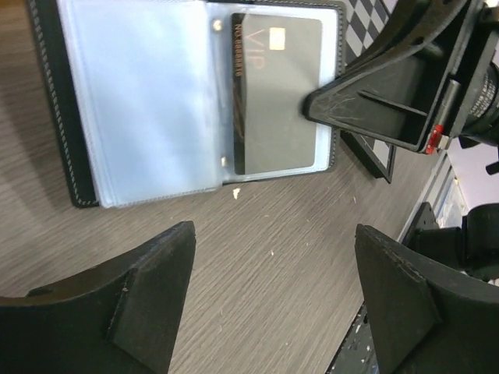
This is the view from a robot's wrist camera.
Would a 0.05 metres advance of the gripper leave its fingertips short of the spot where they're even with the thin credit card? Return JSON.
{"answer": true}
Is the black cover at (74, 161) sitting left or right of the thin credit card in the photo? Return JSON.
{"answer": "left"}
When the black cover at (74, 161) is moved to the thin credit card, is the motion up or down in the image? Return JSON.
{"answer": "up"}
